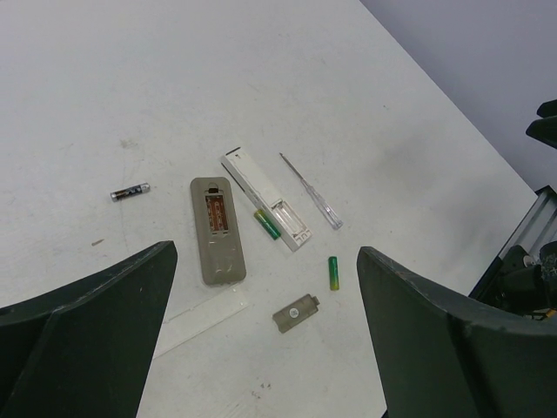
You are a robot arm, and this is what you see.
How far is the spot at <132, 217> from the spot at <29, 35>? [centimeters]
approx 28.0 cm
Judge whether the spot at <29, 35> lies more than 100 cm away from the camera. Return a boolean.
False
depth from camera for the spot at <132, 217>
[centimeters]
I'd say 38.3 cm.
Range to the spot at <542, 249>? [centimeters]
46.9 cm or so.
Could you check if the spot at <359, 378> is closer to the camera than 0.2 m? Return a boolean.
False
